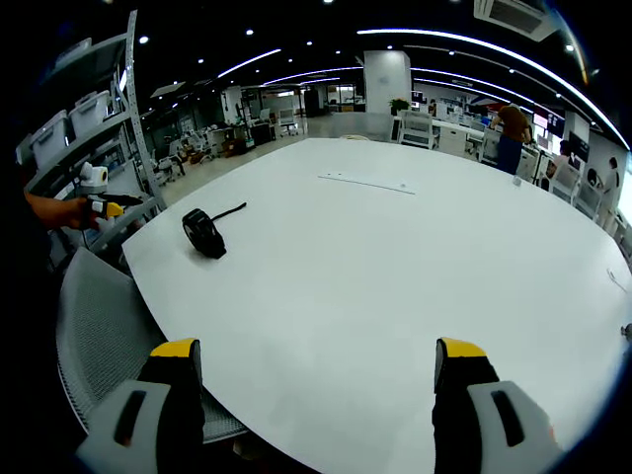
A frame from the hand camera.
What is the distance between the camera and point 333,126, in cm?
124 cm
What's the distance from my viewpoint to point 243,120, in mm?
4224 mm
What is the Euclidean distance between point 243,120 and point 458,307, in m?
5.44 m
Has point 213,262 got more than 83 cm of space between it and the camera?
Nope
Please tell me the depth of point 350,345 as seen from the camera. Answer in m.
0.23 m
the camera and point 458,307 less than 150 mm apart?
Nope
